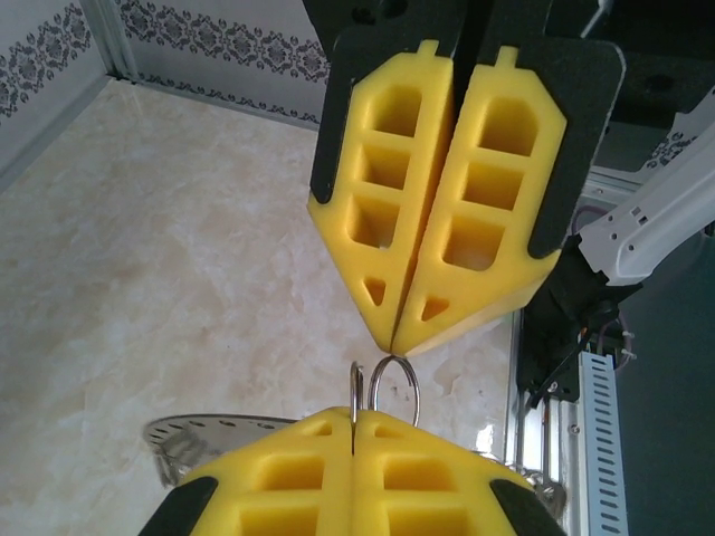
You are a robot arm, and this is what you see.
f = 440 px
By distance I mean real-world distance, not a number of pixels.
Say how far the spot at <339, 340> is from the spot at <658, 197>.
34.8 cm
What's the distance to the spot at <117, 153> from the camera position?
65.3 cm
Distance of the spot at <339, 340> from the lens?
52.5 cm
